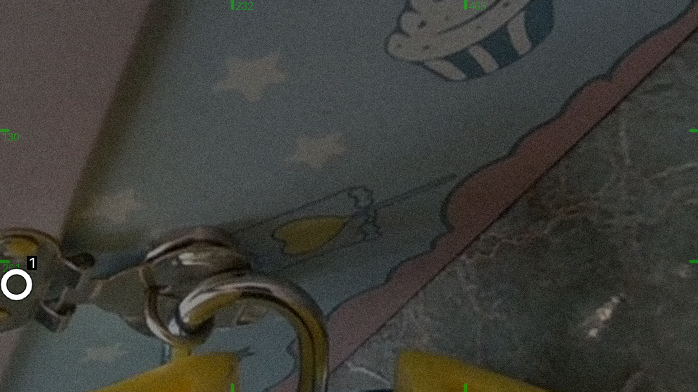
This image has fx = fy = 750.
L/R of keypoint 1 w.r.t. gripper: Left.
